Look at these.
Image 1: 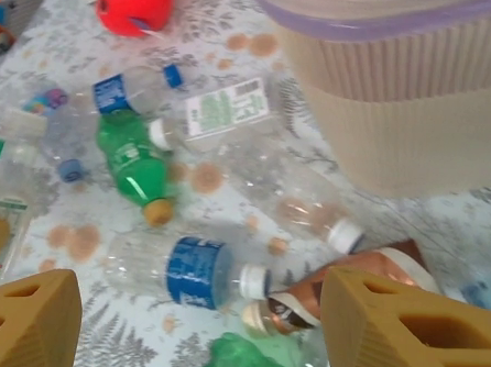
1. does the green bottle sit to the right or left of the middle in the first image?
left
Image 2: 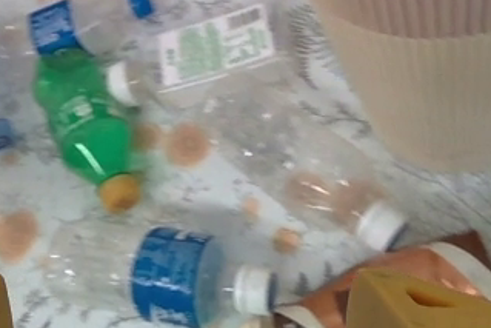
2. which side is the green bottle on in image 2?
left
